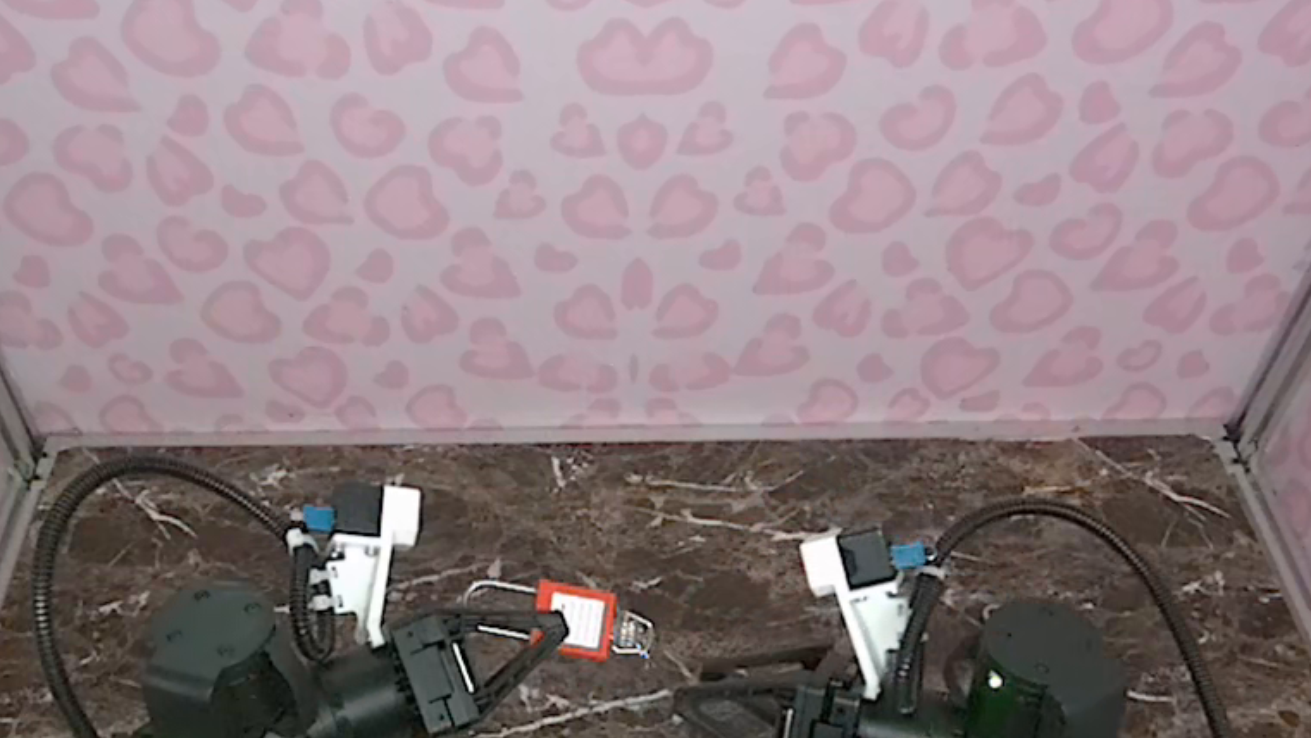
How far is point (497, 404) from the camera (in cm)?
124.1
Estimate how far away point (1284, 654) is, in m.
1.072
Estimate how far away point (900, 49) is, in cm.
98.2
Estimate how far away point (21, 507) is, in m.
1.233
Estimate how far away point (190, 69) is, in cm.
98.2
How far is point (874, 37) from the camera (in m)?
0.973
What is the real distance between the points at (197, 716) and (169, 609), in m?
0.057
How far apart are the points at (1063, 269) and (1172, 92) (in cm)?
17.5
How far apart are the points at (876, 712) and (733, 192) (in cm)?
54.0
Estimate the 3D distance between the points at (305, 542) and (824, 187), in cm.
59.7
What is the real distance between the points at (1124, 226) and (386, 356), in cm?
65.7
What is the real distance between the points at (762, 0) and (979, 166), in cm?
23.9
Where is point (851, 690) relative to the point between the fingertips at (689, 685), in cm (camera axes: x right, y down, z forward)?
7.9, -0.5, -7.1
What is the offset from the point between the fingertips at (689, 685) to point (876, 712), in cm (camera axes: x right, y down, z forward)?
9.5, 0.9, -5.8
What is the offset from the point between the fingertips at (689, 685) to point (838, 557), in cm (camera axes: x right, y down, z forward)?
7.5, -7.5, -5.8
